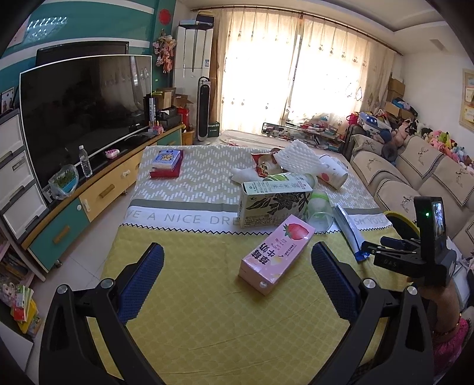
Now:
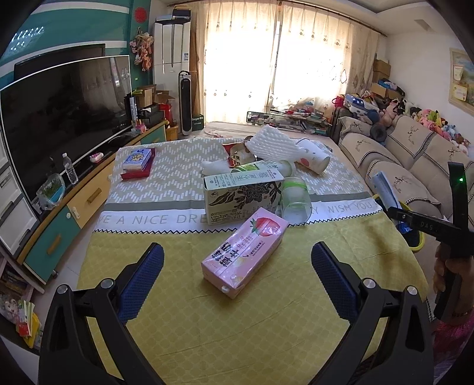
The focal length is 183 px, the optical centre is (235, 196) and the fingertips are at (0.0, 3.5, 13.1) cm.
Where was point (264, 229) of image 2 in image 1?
[295, 233]
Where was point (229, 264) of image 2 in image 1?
[267, 262]
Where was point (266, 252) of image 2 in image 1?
[297, 254]
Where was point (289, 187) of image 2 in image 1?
[314, 198]
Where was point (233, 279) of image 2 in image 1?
[271, 275]
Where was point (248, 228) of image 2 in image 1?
[282, 232]
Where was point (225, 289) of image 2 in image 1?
[263, 284]
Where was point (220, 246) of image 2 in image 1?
[259, 246]
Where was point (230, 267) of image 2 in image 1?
[267, 265]
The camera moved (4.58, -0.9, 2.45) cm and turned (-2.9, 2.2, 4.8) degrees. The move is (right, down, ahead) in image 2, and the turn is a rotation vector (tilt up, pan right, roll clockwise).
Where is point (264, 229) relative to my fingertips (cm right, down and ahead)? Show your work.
In image 1: (295, 233)
Lens distortion: too large to triangulate
Depth by eye: about 24.7 cm
Right of the camera = (x - centre x) * depth / focal length = (264 - 235) * 24.7 / 183 = 3.9 cm
Down from the camera = (y - centre y) * depth / focal length = (229 - 196) * 24.7 / 183 = 4.5 cm
Offset = (right, down, depth) - fingertips = (3.9, 4.5, 24.7) - (0.0, 3.5, 13.1) = (3.9, 1.0, 11.6) cm
Is that point where the fingertips would close? no
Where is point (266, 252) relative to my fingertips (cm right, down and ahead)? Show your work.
In image 1: (297, 254)
Lens distortion: too large to triangulate
Depth by eye: about 21.9 cm
Right of the camera: about 3.8 cm
Down from the camera: about 7.1 cm
Offset = (right, down, depth) - fingertips = (3.8, 7.1, 21.9) - (0.0, 3.5, 13.1) = (3.8, 3.6, 8.8) cm
Is that point where the fingertips would close? no
